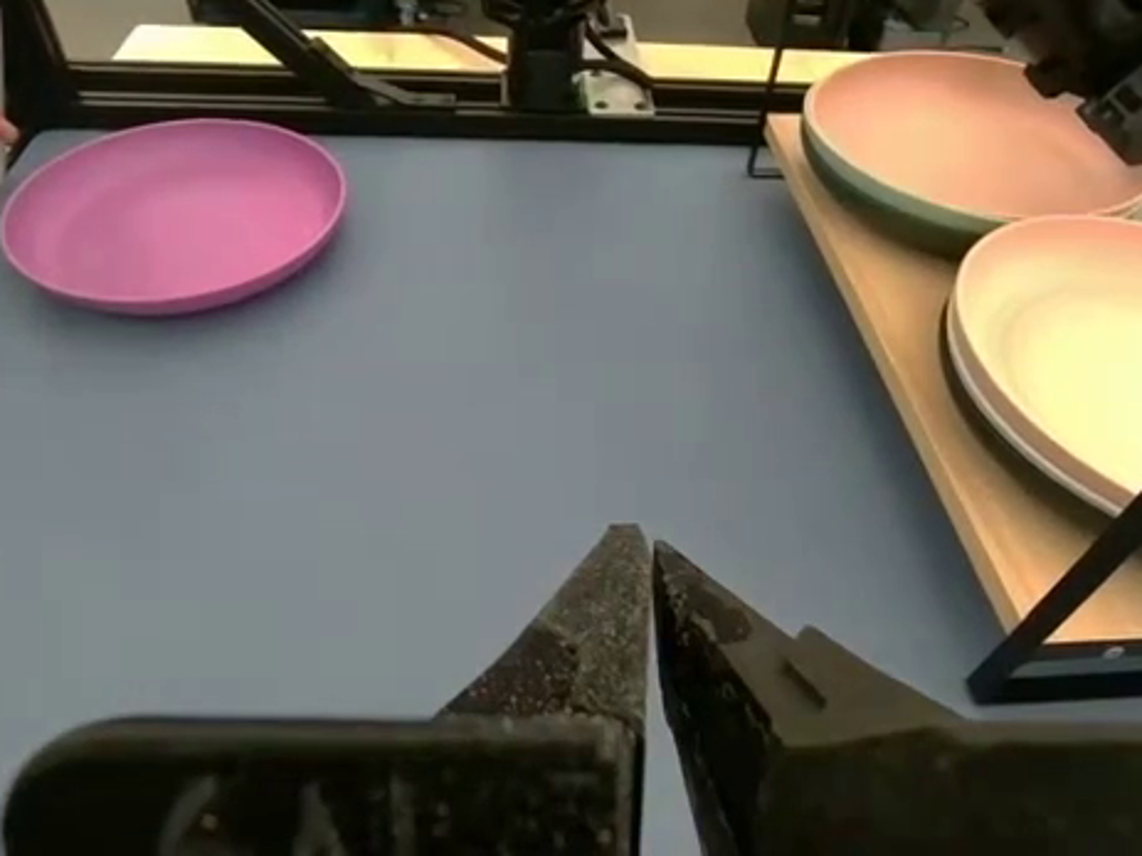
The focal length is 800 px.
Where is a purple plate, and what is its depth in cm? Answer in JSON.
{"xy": [173, 215], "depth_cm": 49.6}
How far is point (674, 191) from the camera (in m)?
0.55
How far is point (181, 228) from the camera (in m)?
0.49
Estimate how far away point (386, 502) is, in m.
0.36
